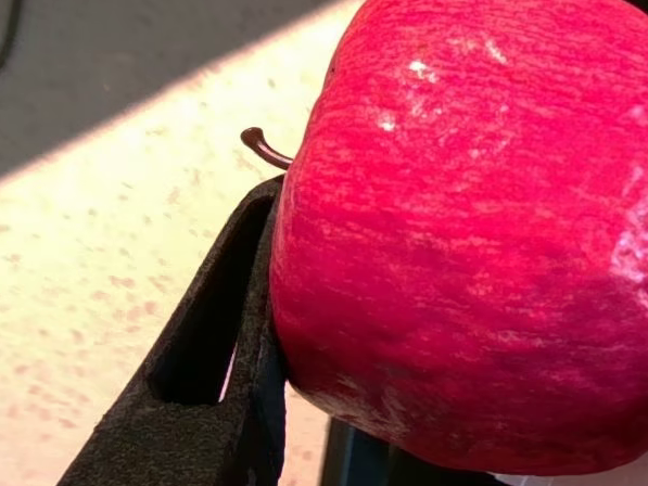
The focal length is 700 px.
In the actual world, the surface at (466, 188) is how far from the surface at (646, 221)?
~0.8 in.
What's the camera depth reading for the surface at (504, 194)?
~3.1 in.
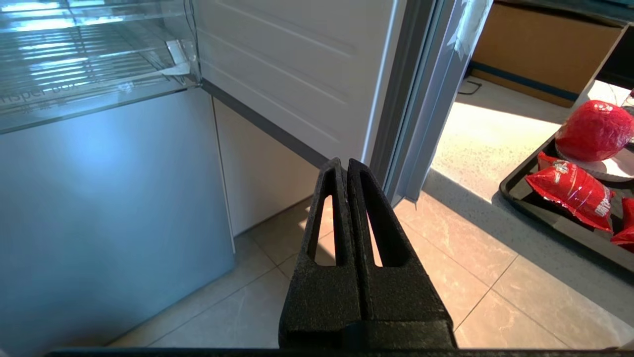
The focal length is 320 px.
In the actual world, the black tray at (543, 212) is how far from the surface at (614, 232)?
~2.7 in.
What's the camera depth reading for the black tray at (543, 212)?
~13.9 in.
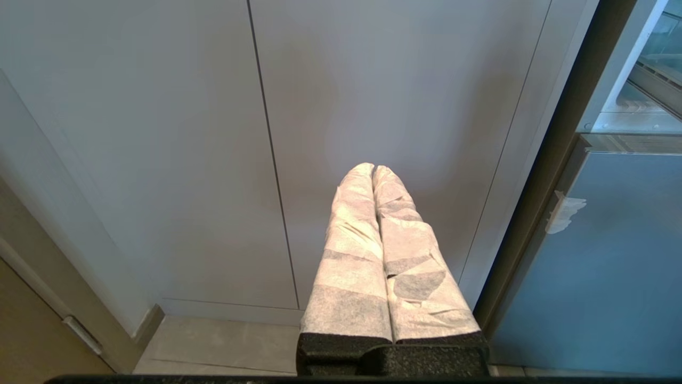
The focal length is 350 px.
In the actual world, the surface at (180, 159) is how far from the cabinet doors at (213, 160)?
~2.9 in.
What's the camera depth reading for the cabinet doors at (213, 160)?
~30.1 in.
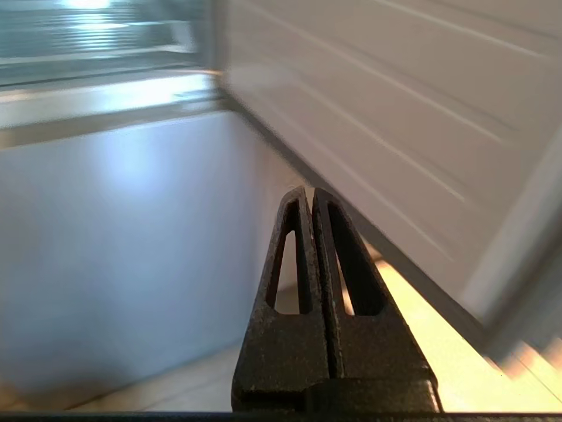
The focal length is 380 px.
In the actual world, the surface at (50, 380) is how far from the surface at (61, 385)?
~1.4 in.
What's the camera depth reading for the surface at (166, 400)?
~39.7 in.
